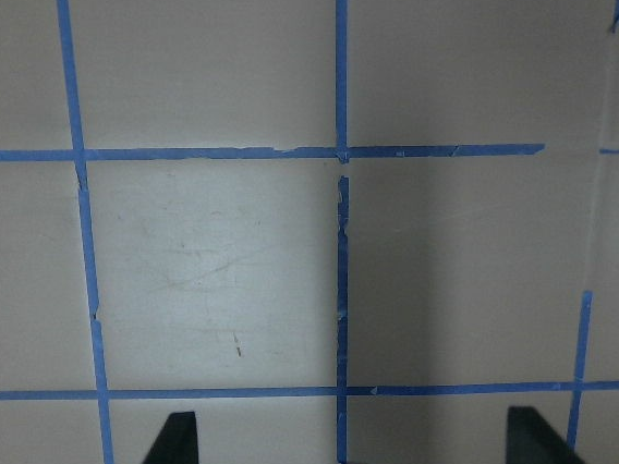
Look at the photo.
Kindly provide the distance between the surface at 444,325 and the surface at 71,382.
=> 37.4 cm
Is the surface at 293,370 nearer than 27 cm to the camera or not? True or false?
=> False
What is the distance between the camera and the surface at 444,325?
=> 49.8 cm
